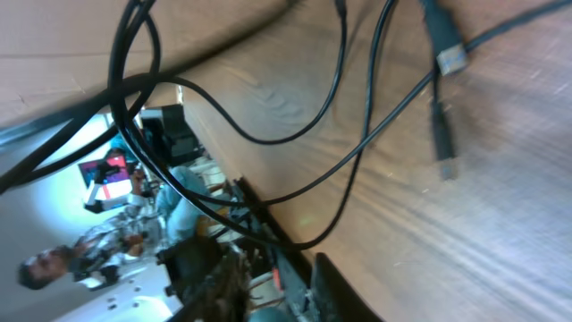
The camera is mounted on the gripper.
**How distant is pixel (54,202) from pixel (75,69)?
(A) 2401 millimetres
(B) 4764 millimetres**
A

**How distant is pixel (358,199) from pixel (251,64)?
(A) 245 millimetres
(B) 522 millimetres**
A

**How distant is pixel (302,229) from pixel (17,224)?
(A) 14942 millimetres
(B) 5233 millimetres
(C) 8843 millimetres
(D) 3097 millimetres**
D

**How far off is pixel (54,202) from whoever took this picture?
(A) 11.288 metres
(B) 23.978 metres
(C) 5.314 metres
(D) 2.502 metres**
D

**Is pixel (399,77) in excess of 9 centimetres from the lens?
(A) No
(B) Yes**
B

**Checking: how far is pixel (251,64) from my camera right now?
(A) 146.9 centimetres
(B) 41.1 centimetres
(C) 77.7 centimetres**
B

